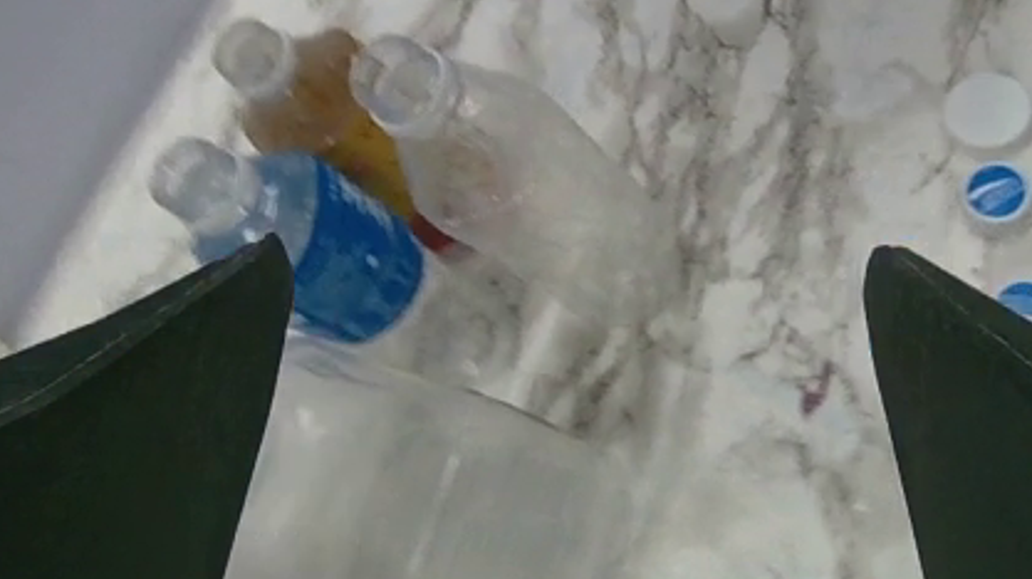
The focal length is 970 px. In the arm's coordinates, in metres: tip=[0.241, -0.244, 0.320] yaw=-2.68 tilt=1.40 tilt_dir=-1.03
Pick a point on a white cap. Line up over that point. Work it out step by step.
White cap: at (988, 112)
Going straight down, the gripper lands at: (898, 532)
Gap right in the picture ≈ 0.068 m
Gap up in the picture ≈ 0.174 m
Picture right, in the arm's axes = (cos(yaw), sin(yaw)) = (cos(-2.68), sin(-2.68)) = (-0.895, -0.445)
Picture up, in the arm's axes = (-sin(yaw), cos(yaw)) = (0.445, -0.895)
Move = gap right · picture right + gap up · picture up = 0.068 · (-0.895, -0.445) + 0.174 · (0.445, -0.895) = (0.017, -0.186) m
Target = tip + move = (0.241, -0.244) + (0.017, -0.186) = (0.258, -0.430) m
Length of the move = √(0.017² + (-0.186)²) = 0.187 m
Lined up before the move (within 0.02 m)? 0.187 ≥ 0.02, so no
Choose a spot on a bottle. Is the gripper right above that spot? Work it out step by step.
Bottle: at (508, 174)
Going straight down, the gripper lands at: (898, 532)
Gap right in the picture ≈ -0.098 m
Gap up in the picture ≈ 0.107 m
Picture right, in the arm's axes = (cos(yaw), sin(yaw)) = (cos(-2.68), sin(-2.68)) = (-0.895, -0.445)
Picture up, in the arm's axes = (-sin(yaw), cos(yaw)) = (0.445, -0.895)
Move = gap right · picture right + gap up · picture up = -0.098 · (-0.895, -0.445) + 0.107 · (0.445, -0.895) = (0.135, -0.052) m
Target = tip + move = (0.241, -0.244) + (0.135, -0.052) = (0.376, -0.296) m
Length of the move = √(0.135² + (-0.052)²) = 0.145 m
Lined up (within 0.02 m)? 0.145 ≥ 0.02, so no
